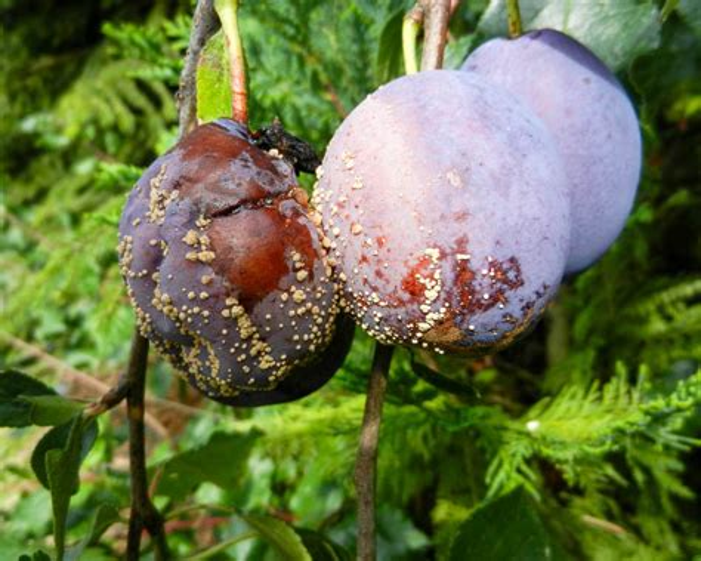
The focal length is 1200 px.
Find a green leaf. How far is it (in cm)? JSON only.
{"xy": [207, 465], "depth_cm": 25.3}
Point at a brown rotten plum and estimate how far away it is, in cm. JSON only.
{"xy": [232, 271], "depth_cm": 17.7}
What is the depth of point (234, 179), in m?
0.178
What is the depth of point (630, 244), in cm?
32.8
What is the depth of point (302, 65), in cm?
30.7
